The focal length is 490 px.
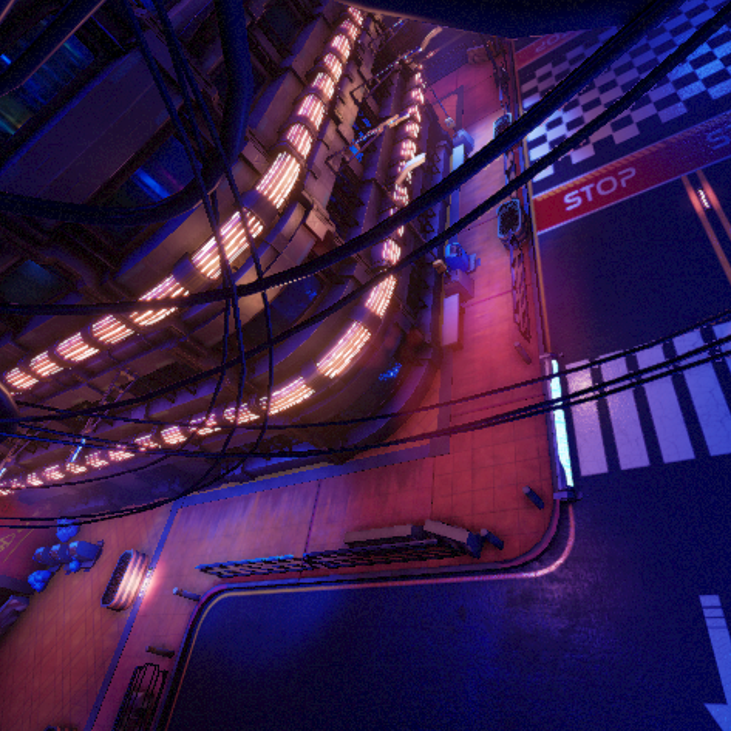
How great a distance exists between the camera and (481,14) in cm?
173

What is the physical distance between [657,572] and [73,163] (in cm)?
1567

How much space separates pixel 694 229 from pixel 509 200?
845cm

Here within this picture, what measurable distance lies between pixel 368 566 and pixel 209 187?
1480 cm

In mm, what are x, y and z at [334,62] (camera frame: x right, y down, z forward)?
(-1034, -10508, 16689)

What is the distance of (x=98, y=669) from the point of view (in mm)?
20890

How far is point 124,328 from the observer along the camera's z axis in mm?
13452

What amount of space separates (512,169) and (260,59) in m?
12.5

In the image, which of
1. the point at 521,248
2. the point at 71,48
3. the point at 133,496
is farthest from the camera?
the point at 133,496

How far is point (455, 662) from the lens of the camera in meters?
12.8

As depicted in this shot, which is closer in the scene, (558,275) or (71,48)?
(71,48)

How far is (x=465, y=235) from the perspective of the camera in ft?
73.4

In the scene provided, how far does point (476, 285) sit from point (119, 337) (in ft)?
42.7

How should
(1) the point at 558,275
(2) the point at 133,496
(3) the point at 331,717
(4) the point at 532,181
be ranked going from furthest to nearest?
(2) the point at 133,496, (4) the point at 532,181, (1) the point at 558,275, (3) the point at 331,717

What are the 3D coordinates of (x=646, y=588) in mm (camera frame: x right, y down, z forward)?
(6364, 4991, 10989)

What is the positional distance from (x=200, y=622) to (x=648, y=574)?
1554cm

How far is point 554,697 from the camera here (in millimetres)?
11030

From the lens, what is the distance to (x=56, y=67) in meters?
10.5

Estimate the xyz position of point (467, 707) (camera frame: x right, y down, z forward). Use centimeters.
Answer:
(246, 806, 1203)

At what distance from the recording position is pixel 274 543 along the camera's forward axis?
18805mm

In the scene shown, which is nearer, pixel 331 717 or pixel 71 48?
pixel 71 48

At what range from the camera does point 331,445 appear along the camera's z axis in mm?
18523

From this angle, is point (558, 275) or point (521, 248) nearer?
point (558, 275)
